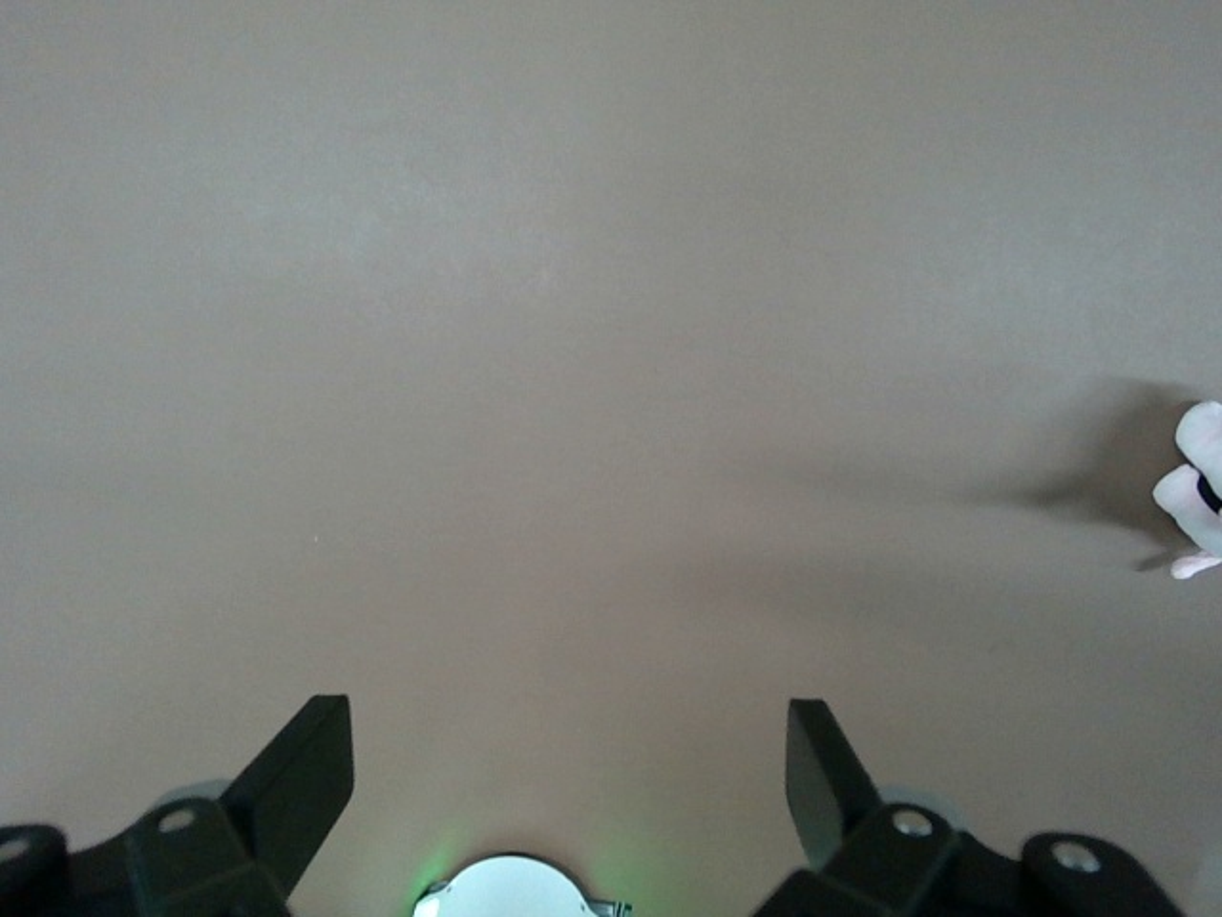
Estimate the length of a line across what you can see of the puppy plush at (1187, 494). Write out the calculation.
Actual size: about 13.3 cm
Opposite edges: (1187, 409), (1187, 577)
Size in pixels = 577 - 409 = 168 px
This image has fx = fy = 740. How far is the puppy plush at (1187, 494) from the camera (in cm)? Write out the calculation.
Depth = focal length * actual size / size in pixels = 740 * 13.3 / 168 = 58.6 cm
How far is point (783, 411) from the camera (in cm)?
57.6
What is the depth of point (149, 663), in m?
0.64
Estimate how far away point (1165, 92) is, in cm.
52.2
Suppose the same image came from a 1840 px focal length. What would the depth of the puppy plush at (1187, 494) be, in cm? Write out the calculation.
Depth = focal length * actual size / size in pixels = 1840 * 13.3 / 168 = 145.7 cm
